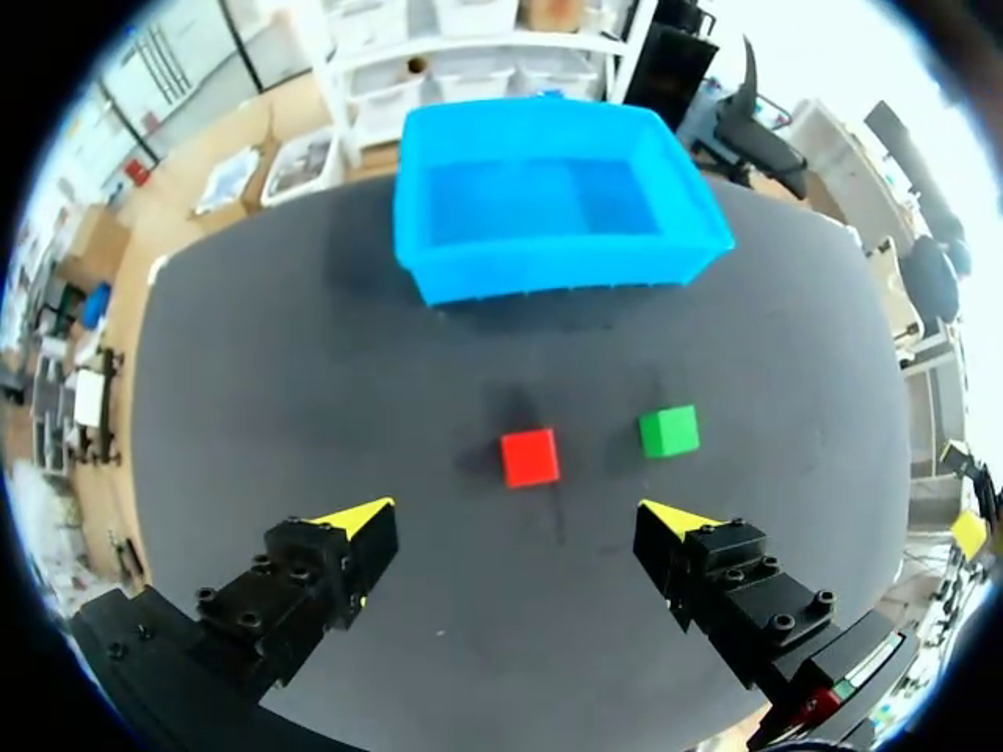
Input: Scanning sideways across the image, starting from which edge, left or right, would the green cube @ (669, 431) turn up sooner?
Output: right
Input: Would the green cube @ (669, 431) be on the left or right hand side of a person looking over the camera's shoulder?
Output: right
